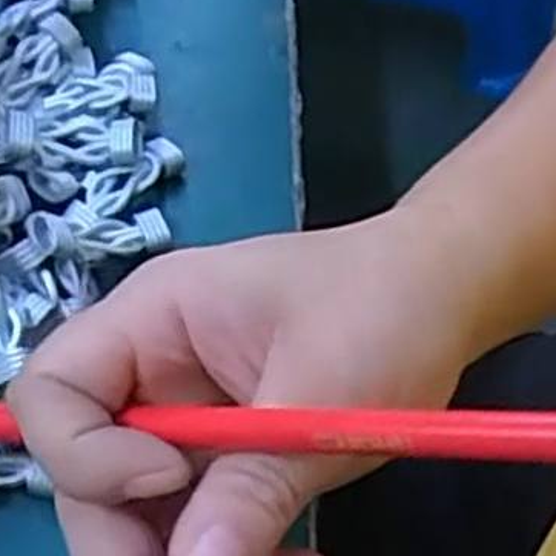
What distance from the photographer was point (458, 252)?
25.2 cm

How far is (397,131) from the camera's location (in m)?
1.216

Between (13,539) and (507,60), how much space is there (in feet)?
3.550

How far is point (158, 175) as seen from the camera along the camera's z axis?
36.7 cm

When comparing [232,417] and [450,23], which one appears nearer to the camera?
[232,417]

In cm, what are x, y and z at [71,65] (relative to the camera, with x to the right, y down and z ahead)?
(-7.2, -7.4, 37.8)

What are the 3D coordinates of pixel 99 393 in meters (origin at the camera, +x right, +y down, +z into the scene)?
(-0.038, 0.024, 0.228)

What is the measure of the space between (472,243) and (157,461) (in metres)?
0.092

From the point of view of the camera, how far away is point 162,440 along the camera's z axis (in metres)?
0.224

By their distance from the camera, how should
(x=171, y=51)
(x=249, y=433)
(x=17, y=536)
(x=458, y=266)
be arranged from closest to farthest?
1. (x=249, y=433)
2. (x=458, y=266)
3. (x=17, y=536)
4. (x=171, y=51)

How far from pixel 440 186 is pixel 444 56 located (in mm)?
979

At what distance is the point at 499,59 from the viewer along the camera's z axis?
4.137 ft

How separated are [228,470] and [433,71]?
3.448 ft

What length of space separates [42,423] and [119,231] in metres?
0.137

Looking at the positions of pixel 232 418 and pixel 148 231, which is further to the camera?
pixel 148 231

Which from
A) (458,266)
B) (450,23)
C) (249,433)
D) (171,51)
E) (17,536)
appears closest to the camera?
(249,433)

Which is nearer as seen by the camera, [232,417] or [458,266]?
[232,417]

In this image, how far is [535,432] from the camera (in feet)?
0.623

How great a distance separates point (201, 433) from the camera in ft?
0.735

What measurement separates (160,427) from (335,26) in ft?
3.152

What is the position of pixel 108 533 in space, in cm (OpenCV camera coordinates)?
(-3.6, 5.4, 22.9)

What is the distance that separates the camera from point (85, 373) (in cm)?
22.7

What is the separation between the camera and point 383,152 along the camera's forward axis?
1.212 metres
